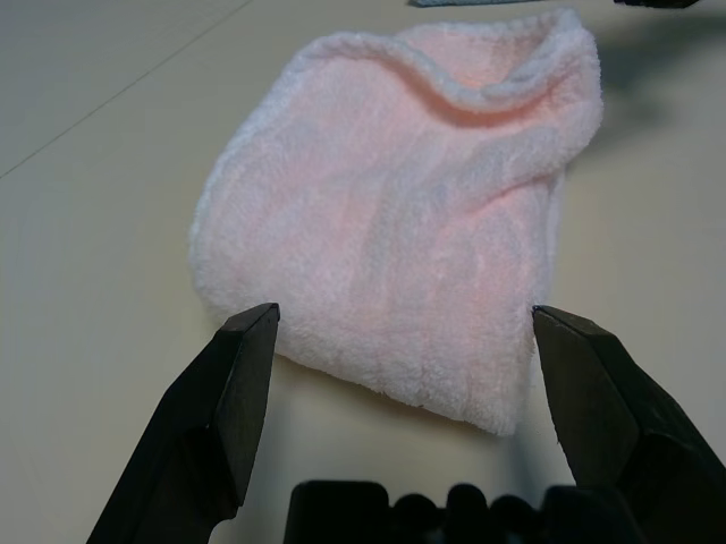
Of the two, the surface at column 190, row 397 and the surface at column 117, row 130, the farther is the surface at column 117, row 130.
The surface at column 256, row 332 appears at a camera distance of 11cm.
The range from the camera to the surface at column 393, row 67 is 18cm.
